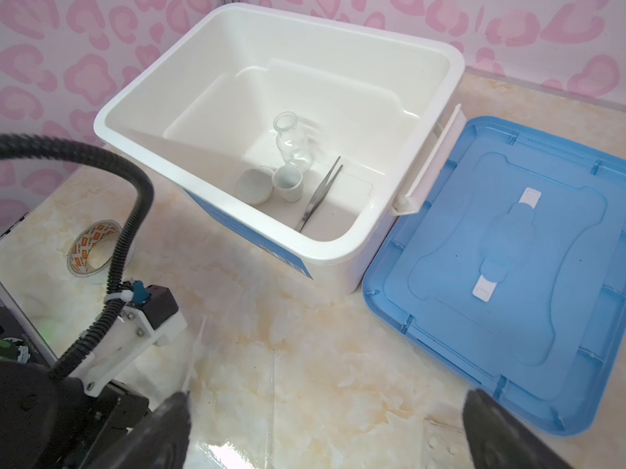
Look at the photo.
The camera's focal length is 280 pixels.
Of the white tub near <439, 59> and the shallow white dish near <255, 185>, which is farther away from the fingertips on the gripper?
the shallow white dish
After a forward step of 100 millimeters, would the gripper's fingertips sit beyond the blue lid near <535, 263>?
nope
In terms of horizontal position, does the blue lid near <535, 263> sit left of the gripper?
nope
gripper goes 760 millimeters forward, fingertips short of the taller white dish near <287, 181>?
nope
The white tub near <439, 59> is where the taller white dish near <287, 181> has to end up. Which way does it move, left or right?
right
